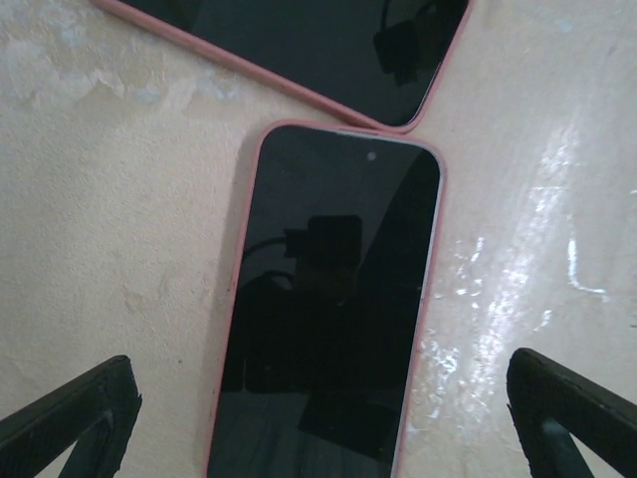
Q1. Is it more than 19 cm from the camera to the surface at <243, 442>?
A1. No

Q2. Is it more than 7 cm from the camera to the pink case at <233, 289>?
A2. Yes

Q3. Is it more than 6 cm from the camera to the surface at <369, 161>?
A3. Yes

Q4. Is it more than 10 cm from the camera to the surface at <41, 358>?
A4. Yes

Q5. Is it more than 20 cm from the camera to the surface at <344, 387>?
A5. No

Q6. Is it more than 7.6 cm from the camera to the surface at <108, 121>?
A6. Yes

